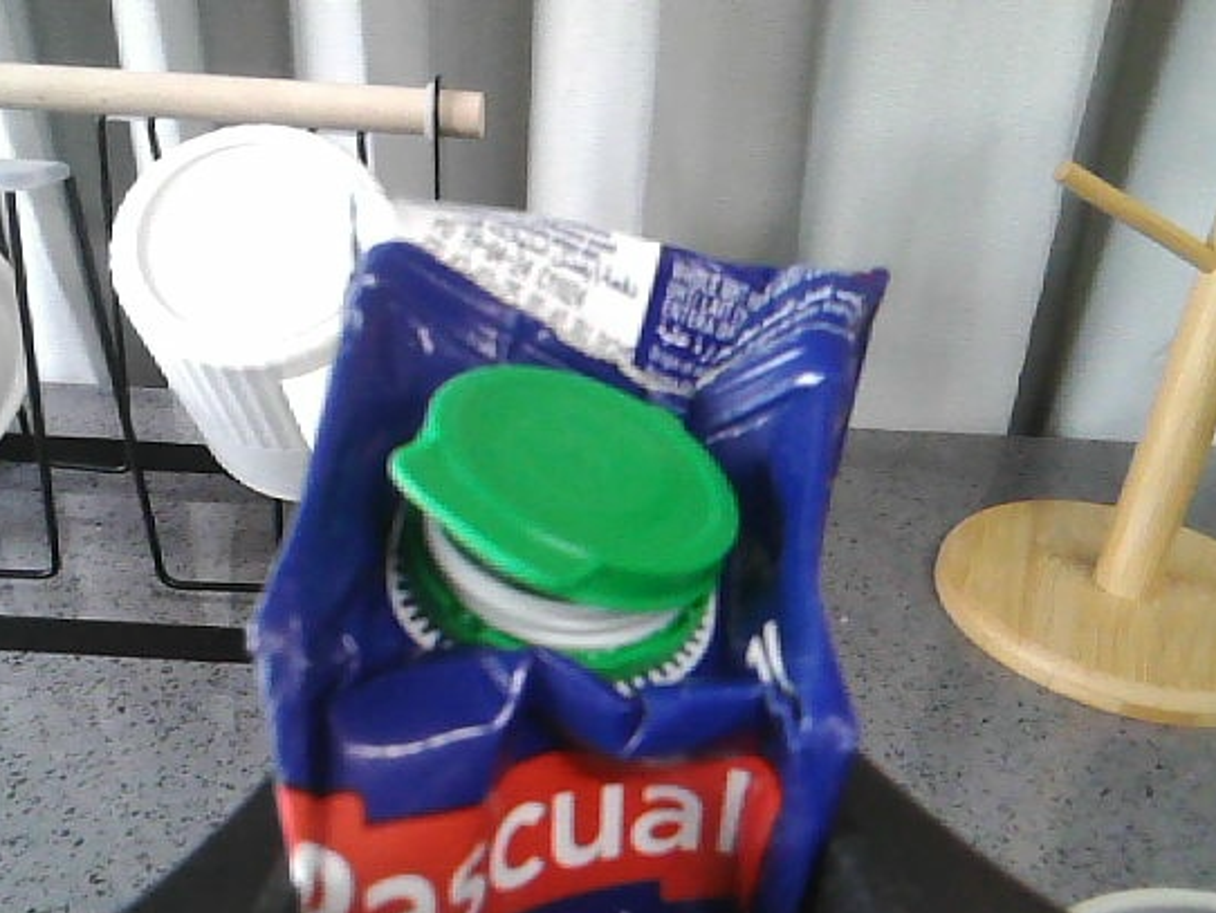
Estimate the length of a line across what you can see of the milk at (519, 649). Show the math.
Actual span ≈ 4.3 cm
Edges: (256, 633), (838, 669)
Span in pixels = sqrt((838 - 256)^2 + (669 - 633)^2) = 583 px
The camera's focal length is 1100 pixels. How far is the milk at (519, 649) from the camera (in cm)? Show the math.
Distance from the camera = focal length * actual span / span in pixels = 1100 * 4.3 / 583 = 8.1 cm
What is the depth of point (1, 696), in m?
0.352
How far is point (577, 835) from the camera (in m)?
0.084
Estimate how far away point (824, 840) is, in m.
0.087
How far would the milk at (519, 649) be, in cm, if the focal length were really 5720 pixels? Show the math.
Distance from the camera = focal length * actual span / span in pixels = 5720 * 4.3 / 583 = 42.2 cm
